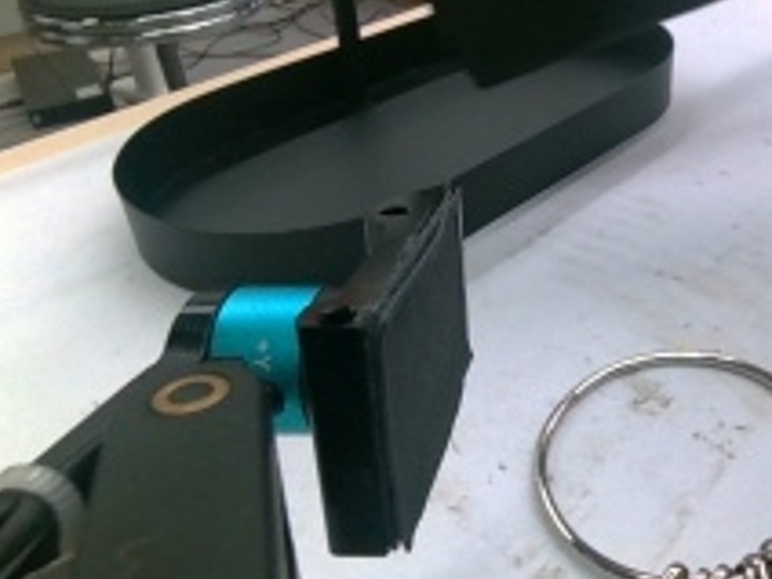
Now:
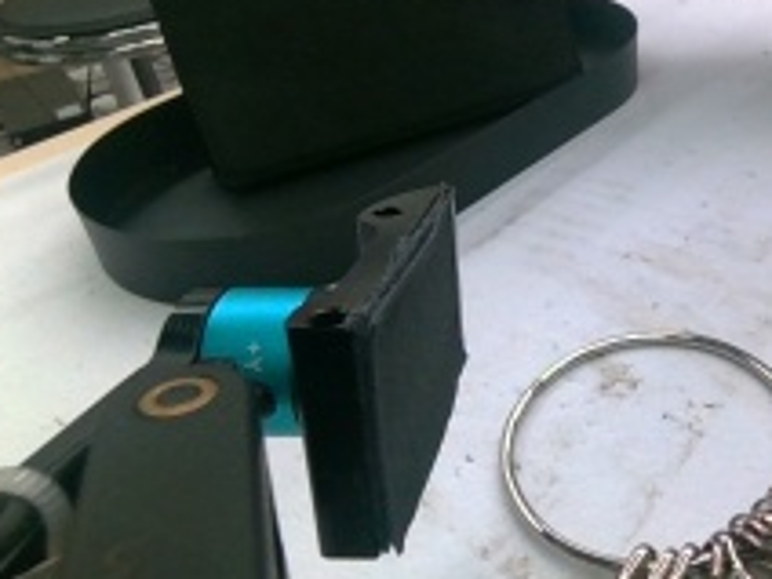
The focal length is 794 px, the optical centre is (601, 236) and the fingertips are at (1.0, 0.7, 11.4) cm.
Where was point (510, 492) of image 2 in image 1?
[542, 503]
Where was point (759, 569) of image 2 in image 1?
out of view
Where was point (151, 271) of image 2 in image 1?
[188, 261]
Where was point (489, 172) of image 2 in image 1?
[523, 182]
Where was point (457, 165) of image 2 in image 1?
[491, 173]
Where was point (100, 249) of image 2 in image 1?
[138, 236]
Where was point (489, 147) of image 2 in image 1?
[524, 156]
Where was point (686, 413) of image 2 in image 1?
[717, 434]
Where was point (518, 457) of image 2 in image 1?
[551, 468]
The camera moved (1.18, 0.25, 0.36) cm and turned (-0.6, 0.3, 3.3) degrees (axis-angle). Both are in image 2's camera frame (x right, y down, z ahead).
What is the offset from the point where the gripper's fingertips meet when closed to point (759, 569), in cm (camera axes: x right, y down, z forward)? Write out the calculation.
Match in image 1: out of view, so can't triangulate
Depth by eye: about 18.2 cm
Right of the camera = (x - centre x) * depth / focal length = (759 - 601) * 18.2 / 794 = 3.6 cm
Down from the camera = (y - centre y) * depth / focal length = (569 - 236) * 18.2 / 794 = 7.6 cm
Offset = (right, down, depth) - fingertips = (3.6, 7.6, 18.2) - (1.0, 0.7, 11.4) = (2.6, 6.9, 6.8) cm
If I closed now, would that point be between the fingertips? no
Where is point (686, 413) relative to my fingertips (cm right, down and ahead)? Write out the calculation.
Match in image 1: (717, 434)
Lens distortion: small
Corrected for the turn = (717, 434) rotated by (0.6, -0.3, -3.3) degrees = (723, 418)
Parallax in x = 723 - 686 = 37 px
Pixels from centre = 723 - 601 = 122 px
Depth = (focal length * move right - pixels from centre * move ahead) / parallax = (794 * 1.18 - 122 * 0.36) / 37 = (936.92 - 43.92) / 37 = 893 / 37 = 24.1 cm
Right of the camera = (x - centre x) * depth / focal length = (686 - 601) * 24.1 / 794 = 2.6 cm
Down from the camera = (y - centre y) * depth / focal length = (413 - 236) * 24.1 / 794 = 5.4 cm
Offset = (right, down, depth) - fingertips = (2.6, 5.4, 24.1) - (1.0, 0.7, 11.4) = (1.6, 4.7, 12.7) cm
If I closed now, would that point be between the fingertips? no
